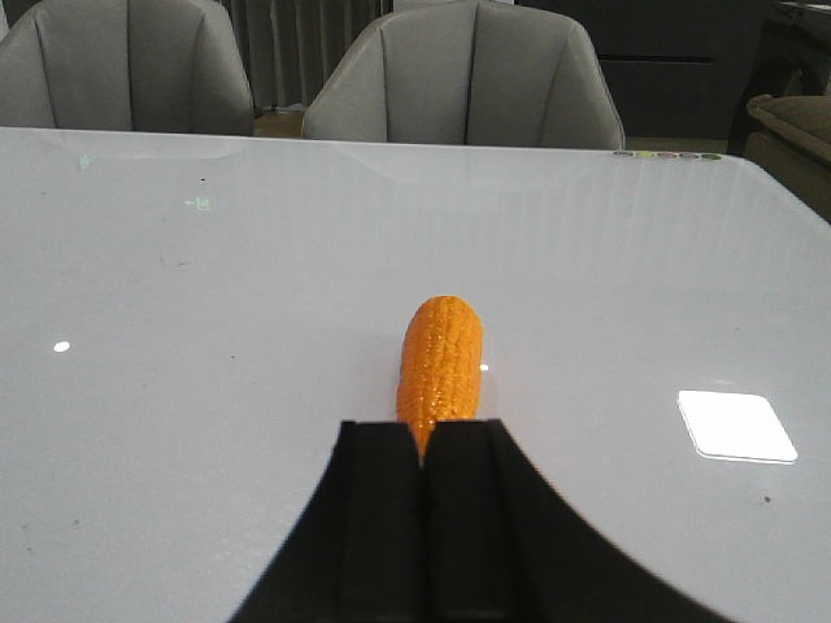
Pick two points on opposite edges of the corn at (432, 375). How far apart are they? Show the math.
Real size ≈ 4.5 cm
Endpoints: (401, 372), (479, 381)
Size in pixels = √((479 - 401)² + (381 - 372)²) = 79 px
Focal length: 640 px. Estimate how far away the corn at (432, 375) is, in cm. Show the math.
Depth = focal length × real size / size in pixels = 640 × 4.5 / 79 = 36.5 cm
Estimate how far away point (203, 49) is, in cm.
108.9
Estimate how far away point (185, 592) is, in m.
0.281
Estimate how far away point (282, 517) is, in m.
0.316
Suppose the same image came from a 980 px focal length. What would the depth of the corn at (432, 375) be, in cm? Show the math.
Depth = focal length × real size / size in pixels = 980 × 4.5 / 79 = 55.8 cm
